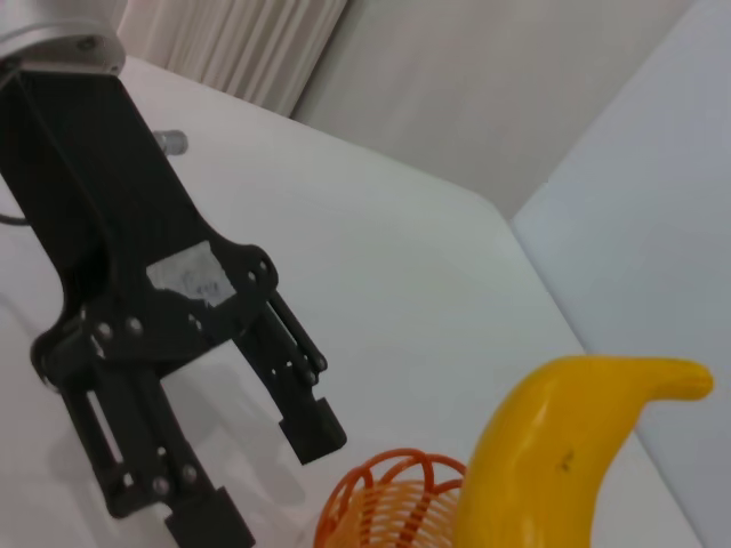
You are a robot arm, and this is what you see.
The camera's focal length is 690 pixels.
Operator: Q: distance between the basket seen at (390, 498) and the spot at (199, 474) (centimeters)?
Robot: 13 centimeters
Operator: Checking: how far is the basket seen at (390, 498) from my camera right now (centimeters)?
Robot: 28 centimeters
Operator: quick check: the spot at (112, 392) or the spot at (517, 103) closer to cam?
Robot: the spot at (112, 392)
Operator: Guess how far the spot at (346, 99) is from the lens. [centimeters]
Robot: 166 centimeters
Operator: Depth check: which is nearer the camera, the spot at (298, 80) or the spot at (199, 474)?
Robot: the spot at (199, 474)
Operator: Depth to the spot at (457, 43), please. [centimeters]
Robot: 127 centimeters
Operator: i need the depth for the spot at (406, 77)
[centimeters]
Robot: 142 centimeters
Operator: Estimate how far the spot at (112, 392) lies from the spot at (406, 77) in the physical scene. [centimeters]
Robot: 133 centimeters
